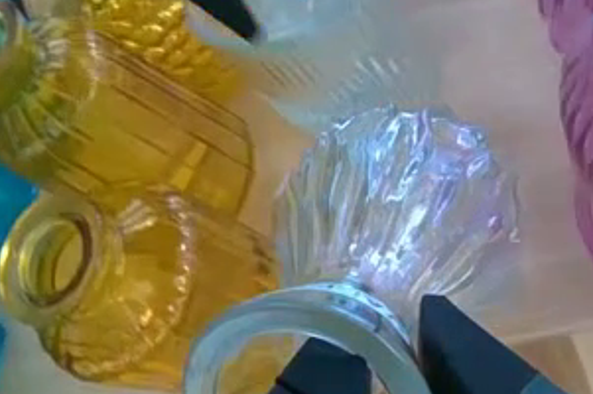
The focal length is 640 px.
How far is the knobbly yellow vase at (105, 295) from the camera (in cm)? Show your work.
Real size: about 5.7 cm
Edge pixels: (50, 353), (193, 204)
Apparent size = sqrt((193 - 50)^2 + (353 - 204)^2) = 207 px
Distance = focal length * real size / apparent size = 640 * 5.7 / 207 = 17.6 cm
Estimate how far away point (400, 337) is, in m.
0.10
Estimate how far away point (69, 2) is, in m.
0.21
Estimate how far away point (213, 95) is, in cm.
26.2
